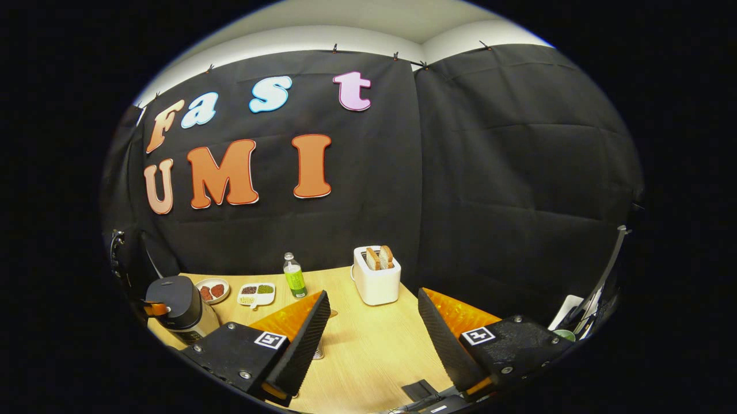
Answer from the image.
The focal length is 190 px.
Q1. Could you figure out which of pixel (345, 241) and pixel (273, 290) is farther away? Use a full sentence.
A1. Of pixel (345, 241) and pixel (273, 290), the more distant from the viewpoint is pixel (345, 241).

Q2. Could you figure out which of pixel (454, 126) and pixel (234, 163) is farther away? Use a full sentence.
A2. Of pixel (454, 126) and pixel (234, 163), the more distant from the viewpoint is pixel (454, 126).

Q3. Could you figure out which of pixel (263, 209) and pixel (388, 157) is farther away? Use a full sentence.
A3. Of pixel (263, 209) and pixel (388, 157), the more distant from the viewpoint is pixel (388, 157).

